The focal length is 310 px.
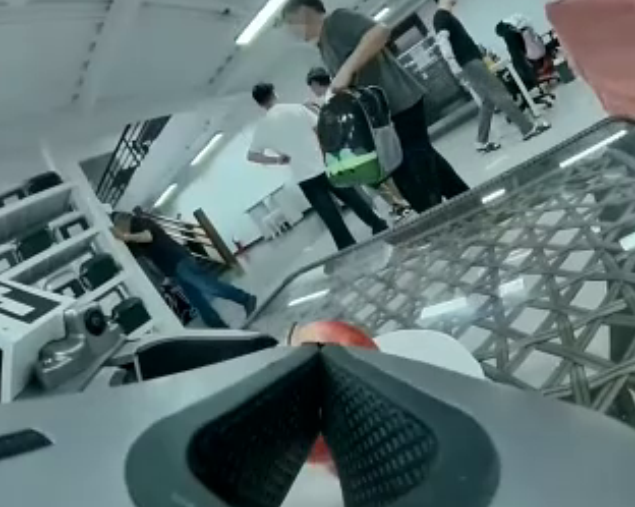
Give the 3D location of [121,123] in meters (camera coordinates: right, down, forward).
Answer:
(-2.262, -1.400, 2.939)

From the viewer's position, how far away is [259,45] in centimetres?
358.1

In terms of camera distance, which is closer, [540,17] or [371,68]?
[371,68]

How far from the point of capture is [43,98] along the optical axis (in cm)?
211.2

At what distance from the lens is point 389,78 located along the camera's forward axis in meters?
1.237

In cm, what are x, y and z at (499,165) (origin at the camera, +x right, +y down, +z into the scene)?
(160.7, -72.0, 238.0)

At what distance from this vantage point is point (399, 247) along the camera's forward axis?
440 millimetres

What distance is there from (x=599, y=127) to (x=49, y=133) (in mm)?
3716

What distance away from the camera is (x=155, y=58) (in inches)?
106.33

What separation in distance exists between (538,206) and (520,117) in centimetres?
312.2

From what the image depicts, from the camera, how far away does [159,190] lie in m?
5.001

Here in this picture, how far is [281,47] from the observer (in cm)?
398.7

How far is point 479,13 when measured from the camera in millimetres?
4089

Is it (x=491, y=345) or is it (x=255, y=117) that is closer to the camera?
(x=491, y=345)

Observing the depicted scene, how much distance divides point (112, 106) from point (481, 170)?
3.994 meters

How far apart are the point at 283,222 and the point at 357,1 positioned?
4.002 meters

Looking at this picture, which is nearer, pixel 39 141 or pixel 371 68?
pixel 371 68

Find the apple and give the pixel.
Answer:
(330, 336)
